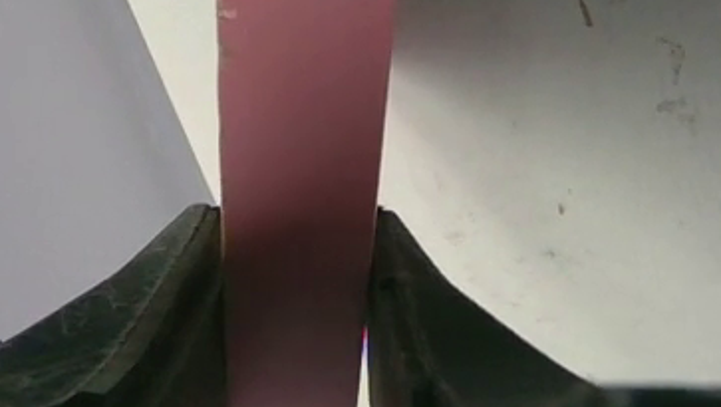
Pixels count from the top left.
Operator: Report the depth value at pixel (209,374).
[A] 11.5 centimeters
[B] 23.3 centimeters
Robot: A
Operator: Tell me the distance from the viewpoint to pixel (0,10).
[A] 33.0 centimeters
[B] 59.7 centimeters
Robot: B
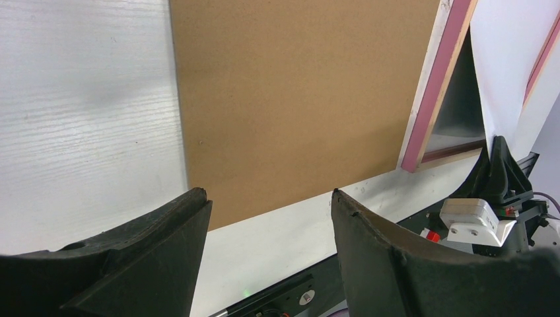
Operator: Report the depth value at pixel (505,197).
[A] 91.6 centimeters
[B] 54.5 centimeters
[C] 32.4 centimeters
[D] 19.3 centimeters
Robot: C
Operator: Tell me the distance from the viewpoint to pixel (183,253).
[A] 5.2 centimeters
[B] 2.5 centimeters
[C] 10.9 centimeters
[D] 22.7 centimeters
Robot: C
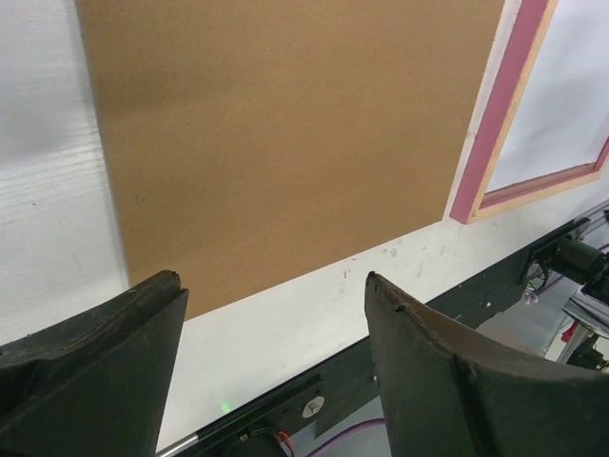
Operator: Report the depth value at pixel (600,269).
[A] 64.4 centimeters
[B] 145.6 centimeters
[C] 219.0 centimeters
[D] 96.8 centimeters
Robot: A
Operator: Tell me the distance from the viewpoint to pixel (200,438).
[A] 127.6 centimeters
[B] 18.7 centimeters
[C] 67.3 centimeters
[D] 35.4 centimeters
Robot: D
